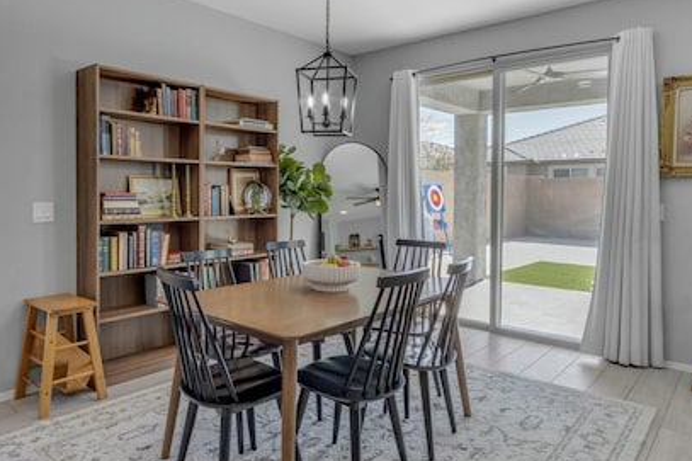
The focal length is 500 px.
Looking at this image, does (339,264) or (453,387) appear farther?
(453,387)

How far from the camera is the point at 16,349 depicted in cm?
289

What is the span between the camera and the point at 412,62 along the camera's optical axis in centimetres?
505

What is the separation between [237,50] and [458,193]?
2.48 m

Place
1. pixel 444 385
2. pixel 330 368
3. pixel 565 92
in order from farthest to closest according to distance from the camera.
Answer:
1. pixel 565 92
2. pixel 444 385
3. pixel 330 368

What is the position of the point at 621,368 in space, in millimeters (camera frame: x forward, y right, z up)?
(3895, 1966, -985)

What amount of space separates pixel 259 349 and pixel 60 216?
5.19ft

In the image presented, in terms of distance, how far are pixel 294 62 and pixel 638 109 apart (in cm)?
287

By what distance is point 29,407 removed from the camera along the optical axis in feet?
9.13

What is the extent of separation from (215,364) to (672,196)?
3.40m

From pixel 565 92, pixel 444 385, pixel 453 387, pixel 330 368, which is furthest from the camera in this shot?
pixel 565 92

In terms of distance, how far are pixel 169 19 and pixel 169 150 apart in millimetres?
1003

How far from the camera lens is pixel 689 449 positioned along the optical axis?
272 cm

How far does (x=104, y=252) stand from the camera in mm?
3111

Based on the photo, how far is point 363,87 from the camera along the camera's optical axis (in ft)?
18.0

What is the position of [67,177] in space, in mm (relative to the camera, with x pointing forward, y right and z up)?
(3050, -1820, 343)

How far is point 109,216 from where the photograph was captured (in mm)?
3118

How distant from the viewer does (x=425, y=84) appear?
5051mm

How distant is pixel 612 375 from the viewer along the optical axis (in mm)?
3752

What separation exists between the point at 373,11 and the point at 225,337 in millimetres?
2905

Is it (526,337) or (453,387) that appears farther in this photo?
(526,337)

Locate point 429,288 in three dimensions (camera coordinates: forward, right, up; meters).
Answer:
(2.77, 0.44, -0.31)

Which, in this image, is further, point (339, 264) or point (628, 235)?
point (628, 235)
